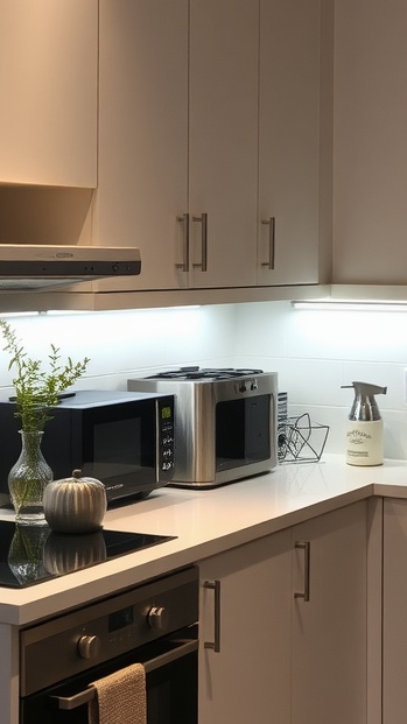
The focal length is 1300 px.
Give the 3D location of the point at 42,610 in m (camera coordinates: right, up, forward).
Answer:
(-0.26, -0.41, 2.15)

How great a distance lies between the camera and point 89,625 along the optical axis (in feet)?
7.53

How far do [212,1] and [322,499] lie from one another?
1.23 meters

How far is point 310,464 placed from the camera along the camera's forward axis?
3.68 m

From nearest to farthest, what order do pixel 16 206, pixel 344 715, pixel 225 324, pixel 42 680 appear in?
pixel 42 680 → pixel 16 206 → pixel 344 715 → pixel 225 324

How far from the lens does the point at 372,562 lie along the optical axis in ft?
11.2

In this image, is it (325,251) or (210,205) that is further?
(325,251)

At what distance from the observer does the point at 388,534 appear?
338 cm

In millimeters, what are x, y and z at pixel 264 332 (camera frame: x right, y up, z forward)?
(183, 88, 3936)

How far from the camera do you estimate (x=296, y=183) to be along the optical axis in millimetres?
3572

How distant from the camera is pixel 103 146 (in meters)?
2.76

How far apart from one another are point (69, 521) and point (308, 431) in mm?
1365

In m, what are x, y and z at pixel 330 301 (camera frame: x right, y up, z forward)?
(0.37, 0.18, 3.79)

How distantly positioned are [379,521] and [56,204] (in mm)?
1239

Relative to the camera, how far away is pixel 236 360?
3979mm

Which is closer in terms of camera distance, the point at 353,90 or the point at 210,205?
the point at 210,205

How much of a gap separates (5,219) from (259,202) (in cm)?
83

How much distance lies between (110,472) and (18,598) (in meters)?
0.84

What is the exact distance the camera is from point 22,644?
2.14 meters

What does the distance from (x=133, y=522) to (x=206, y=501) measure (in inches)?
12.1

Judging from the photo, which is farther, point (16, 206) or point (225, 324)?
point (225, 324)

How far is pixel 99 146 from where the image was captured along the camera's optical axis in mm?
2749

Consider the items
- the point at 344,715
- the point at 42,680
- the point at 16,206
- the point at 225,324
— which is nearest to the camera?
the point at 42,680
